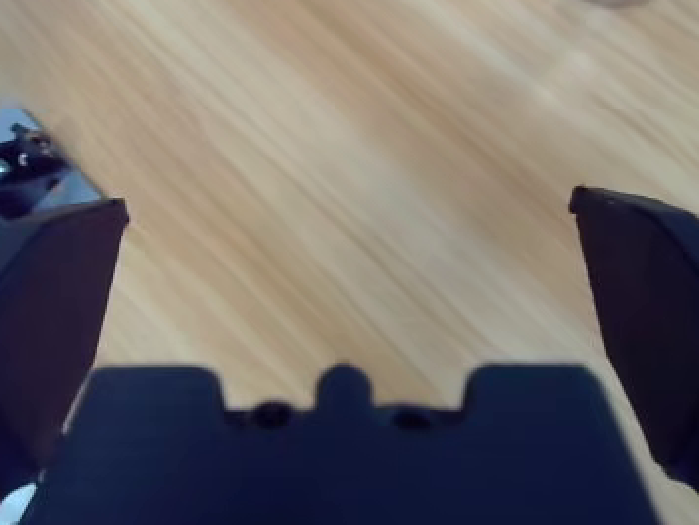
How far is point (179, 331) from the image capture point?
1.124ft

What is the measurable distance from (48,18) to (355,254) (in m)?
0.267

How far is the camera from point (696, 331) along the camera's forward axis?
0.083 meters

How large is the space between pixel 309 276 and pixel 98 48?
21.0 centimetres

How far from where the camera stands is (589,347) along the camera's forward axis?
0.305 metres

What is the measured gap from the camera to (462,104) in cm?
33.3

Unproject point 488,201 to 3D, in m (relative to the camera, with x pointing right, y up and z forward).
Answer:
(0.077, 0.034, 0.324)

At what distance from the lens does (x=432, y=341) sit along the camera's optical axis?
319 mm

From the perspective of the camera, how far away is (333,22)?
0.353m

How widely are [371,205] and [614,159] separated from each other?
13.4 centimetres

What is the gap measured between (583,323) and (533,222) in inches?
2.30

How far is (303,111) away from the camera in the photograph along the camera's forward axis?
0.348 metres

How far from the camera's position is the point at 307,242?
337 millimetres

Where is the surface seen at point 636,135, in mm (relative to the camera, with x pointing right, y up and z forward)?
(156, 69, 315)

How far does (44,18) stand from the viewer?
0.388m

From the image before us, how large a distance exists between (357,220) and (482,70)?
0.371 feet

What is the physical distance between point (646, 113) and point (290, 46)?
0.209 meters

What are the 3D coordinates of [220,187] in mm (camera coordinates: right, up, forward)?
(-77, 45, 351)

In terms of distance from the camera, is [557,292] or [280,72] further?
[280,72]
